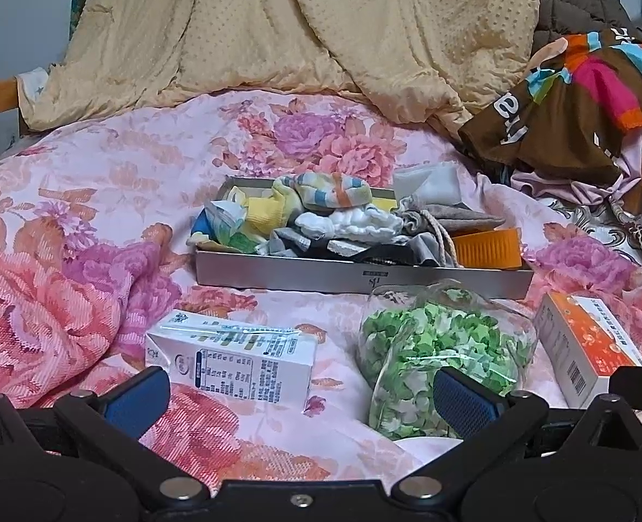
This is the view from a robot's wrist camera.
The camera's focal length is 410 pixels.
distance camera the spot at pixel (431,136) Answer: 0.798 meters
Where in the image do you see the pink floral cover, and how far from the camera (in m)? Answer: (24,251), 0.247 meters
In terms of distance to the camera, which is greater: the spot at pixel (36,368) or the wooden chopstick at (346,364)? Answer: no wooden chopstick in view
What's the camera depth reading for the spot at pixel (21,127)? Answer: 0.572 meters
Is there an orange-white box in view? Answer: yes
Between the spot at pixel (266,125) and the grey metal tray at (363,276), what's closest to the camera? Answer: the grey metal tray at (363,276)
